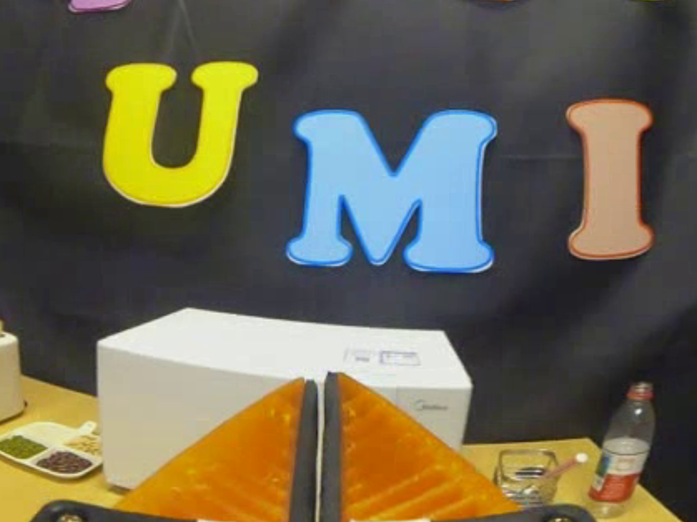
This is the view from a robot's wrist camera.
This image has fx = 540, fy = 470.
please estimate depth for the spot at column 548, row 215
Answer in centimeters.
Looks like 82.3 cm.
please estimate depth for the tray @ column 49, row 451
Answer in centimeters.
Looks like 63.2 cm.
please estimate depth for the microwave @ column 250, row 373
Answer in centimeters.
Looks like 52.5 cm.
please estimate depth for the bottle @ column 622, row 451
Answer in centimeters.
Looks like 53.6 cm.
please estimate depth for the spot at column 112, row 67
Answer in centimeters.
Looks like 96.1 cm.
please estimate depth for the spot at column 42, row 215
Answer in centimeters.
Looks like 95.6 cm.
